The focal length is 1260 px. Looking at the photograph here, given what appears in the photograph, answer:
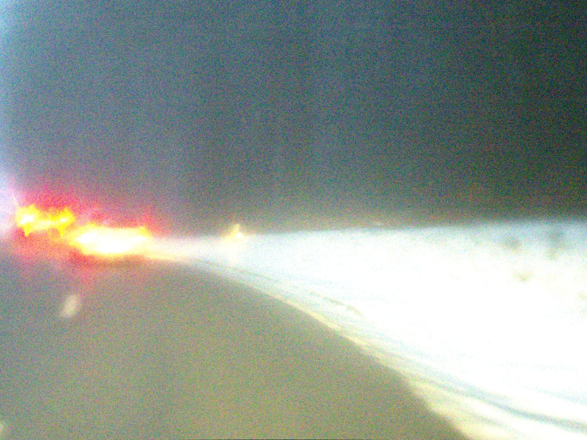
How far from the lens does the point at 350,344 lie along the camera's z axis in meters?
13.1

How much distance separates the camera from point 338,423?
844 centimetres

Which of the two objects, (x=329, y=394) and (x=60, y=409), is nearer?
(x=60, y=409)

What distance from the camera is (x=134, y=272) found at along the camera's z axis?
29.1 metres

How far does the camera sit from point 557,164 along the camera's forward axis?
73.5 ft

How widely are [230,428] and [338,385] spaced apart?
6.95 ft

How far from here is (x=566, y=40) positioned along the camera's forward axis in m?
23.9

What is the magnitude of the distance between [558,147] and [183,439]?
16.9m

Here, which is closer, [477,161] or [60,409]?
[60,409]

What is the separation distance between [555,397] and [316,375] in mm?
2123

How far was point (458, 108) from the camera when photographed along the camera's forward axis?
29117 mm

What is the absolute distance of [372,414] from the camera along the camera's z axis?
339 inches

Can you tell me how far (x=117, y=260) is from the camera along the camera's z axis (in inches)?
1153

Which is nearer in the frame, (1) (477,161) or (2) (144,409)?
(2) (144,409)

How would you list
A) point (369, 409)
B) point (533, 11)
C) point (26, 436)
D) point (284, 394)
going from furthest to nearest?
point (533, 11)
point (284, 394)
point (369, 409)
point (26, 436)

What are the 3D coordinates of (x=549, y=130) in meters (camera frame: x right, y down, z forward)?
(4.75, -1.65, 23.40)

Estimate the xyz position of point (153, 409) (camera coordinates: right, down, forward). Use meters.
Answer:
(-0.99, 1.33, 8.90)

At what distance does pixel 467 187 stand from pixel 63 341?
1629 centimetres

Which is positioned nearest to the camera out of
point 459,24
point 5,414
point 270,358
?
point 5,414

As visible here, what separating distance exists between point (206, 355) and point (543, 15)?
13.3 m

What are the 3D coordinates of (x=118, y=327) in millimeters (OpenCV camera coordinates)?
(-2025, 1245, 14526)

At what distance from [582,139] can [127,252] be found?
11.2m

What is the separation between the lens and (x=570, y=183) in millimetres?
20858
